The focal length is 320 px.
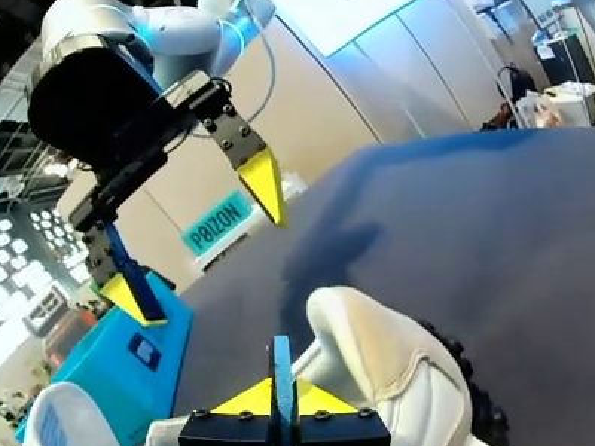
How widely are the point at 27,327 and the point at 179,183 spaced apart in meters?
2.52

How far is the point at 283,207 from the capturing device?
6.03 inches

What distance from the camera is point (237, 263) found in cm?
78.6

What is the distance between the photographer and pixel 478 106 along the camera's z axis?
2.19m

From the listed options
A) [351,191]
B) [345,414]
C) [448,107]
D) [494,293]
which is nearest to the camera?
[345,414]

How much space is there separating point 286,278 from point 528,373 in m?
0.39

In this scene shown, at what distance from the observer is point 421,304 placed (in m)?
0.24

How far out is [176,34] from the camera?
24.4cm

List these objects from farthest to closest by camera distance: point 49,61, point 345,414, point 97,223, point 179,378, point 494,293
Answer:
point 179,378
point 494,293
point 97,223
point 49,61
point 345,414

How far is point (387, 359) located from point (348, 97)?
7.174 ft

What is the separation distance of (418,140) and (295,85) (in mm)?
1578

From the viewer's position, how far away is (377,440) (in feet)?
0.21

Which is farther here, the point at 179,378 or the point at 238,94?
the point at 238,94

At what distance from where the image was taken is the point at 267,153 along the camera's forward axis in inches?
6.17

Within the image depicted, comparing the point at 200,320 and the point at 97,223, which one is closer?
the point at 97,223

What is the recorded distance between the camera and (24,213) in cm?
527.5

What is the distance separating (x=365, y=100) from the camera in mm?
2058

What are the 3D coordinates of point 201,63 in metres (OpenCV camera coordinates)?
(-0.092, -0.161, 0.274)

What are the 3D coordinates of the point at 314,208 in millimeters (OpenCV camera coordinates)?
(40, -33, 729)

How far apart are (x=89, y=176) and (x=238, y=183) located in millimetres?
1261

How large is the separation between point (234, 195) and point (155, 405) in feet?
4.83

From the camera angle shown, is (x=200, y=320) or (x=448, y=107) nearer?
(x=200, y=320)

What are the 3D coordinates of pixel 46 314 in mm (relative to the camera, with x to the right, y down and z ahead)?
(-2811, 933, 2586)
